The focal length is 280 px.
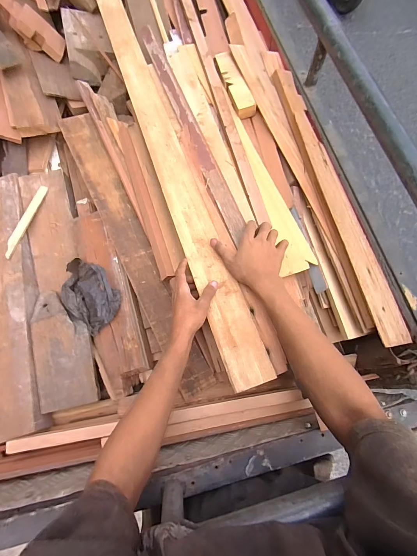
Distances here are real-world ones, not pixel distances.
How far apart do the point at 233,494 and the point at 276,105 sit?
2.840 feet

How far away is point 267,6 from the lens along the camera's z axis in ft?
2.841

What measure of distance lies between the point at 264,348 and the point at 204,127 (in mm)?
546

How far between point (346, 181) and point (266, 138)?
0.230 meters

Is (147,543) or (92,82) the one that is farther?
(92,82)

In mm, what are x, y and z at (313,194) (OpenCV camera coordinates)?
(241, -190, 638)

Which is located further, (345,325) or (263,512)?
(345,325)

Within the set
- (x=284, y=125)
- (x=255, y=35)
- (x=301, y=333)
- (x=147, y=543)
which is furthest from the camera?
(x=255, y=35)

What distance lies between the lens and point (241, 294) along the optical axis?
0.514 meters

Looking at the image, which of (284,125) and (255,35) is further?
(255,35)

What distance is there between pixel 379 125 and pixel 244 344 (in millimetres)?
476

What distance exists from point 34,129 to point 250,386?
0.838m

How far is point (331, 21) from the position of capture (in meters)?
0.611

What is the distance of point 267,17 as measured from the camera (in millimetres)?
864

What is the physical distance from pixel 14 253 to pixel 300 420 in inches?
28.56

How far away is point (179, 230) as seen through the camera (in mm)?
570

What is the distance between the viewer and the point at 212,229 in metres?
0.564

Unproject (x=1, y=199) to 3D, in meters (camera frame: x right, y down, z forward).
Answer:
(-0.532, -0.201, 0.718)

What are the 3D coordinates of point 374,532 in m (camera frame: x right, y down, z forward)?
(0.146, 0.223, 0.245)

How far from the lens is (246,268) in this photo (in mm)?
484

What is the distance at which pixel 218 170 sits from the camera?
2.087 feet

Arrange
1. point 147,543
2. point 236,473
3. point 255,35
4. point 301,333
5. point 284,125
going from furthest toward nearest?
point 255,35 → point 284,125 → point 236,473 → point 301,333 → point 147,543

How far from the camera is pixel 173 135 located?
0.651 metres
